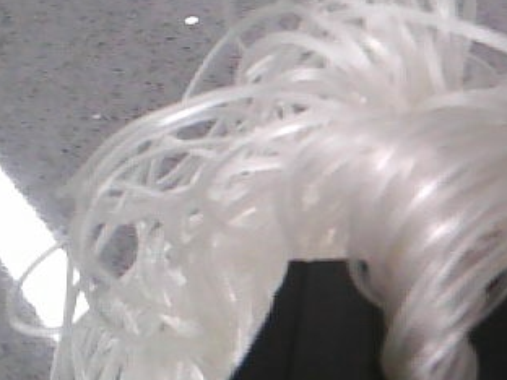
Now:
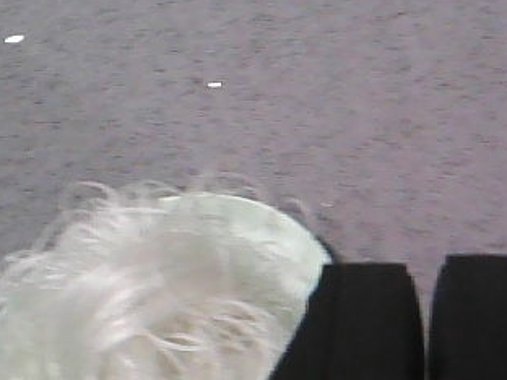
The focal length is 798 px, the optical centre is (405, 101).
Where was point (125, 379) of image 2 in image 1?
out of view
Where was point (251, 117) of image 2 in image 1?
hidden
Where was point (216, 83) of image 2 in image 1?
hidden
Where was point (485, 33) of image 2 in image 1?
out of view
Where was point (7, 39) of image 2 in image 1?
[183, 21]
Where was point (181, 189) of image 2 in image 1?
hidden
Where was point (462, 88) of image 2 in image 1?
out of view
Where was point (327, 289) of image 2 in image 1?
on the gripper
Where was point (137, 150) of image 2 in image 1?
hidden
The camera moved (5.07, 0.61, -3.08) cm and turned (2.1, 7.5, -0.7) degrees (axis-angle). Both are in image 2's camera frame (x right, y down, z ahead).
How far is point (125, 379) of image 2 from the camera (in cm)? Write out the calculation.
Same point in image 1: out of view, so can't triangulate
Depth by eye ~ 34.3 cm
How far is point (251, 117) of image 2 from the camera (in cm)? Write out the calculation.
Same point in image 1: hidden, so can't triangulate
Depth by eye ~ 48.8 cm
